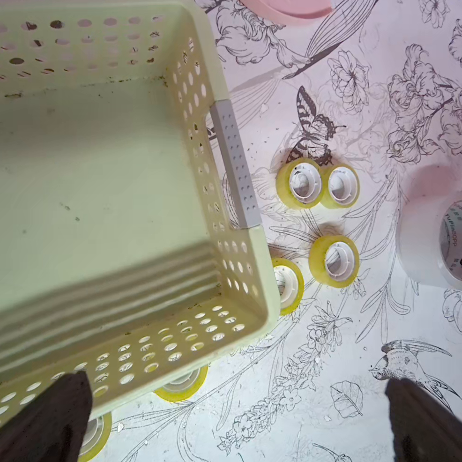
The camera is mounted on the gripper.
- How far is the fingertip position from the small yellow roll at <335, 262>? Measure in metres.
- Roughly 0.25 metres.
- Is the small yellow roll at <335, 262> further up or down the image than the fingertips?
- In the image, the small yellow roll at <335, 262> appears further up.
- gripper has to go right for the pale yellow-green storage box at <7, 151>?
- nope
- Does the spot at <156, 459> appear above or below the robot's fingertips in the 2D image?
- In the 2D image, the spot at <156, 459> is below the robot's fingertips.
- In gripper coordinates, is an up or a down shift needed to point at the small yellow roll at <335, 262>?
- Move the gripper down.
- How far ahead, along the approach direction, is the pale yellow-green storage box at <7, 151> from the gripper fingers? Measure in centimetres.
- Something like 16 centimetres.
